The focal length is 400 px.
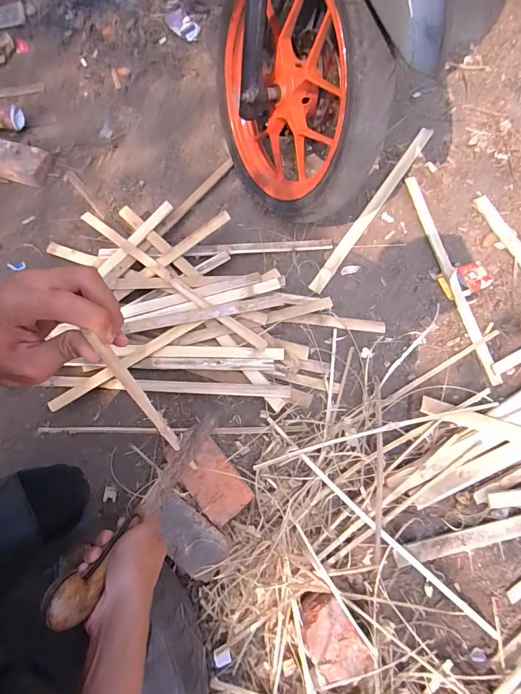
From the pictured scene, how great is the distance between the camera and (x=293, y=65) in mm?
736

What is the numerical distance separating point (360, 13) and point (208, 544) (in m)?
0.854

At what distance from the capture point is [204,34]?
111.3 centimetres

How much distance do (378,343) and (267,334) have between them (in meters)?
0.237

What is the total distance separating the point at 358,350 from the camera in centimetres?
84.1

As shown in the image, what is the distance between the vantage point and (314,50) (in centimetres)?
68.8

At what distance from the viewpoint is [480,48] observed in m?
1.142

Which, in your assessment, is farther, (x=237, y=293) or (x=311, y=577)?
(x=237, y=293)

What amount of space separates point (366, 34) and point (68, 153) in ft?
2.514

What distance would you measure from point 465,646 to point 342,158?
0.854 meters

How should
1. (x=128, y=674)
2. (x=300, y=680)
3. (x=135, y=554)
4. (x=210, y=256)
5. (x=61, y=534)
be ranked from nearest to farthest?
1. (x=128, y=674)
2. (x=135, y=554)
3. (x=61, y=534)
4. (x=300, y=680)
5. (x=210, y=256)

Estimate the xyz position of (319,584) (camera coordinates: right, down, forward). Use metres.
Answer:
(0.097, 0.395, 0.658)

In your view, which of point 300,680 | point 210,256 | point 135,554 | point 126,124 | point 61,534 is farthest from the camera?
point 126,124

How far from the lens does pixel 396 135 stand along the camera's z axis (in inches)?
40.27

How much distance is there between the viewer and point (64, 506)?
46.0 cm

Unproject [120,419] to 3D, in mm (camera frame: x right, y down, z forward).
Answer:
(-279, 144, 788)

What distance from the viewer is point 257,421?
2.599 ft

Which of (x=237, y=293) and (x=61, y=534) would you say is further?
(x=237, y=293)

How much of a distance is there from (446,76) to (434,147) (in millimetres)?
259

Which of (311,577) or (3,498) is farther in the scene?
(311,577)

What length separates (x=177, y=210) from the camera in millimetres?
901

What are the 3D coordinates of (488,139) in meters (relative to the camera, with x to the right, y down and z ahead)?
(0.591, -0.538, 1.023)

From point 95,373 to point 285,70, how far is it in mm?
691
